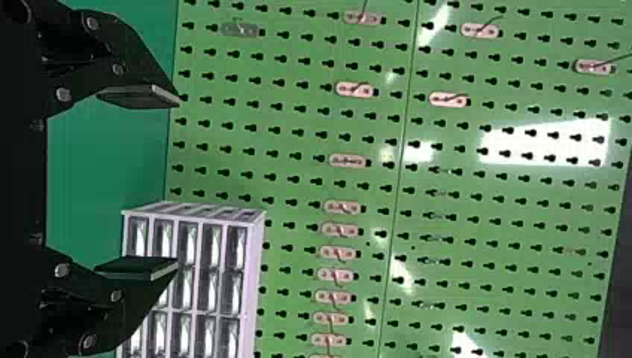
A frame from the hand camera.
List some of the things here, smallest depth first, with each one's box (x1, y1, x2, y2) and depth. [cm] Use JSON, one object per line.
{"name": "white drawer organizer", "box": [116, 201, 265, 358], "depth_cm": 53.6}
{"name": "green pegboard", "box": [167, 0, 632, 358], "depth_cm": 67.5}

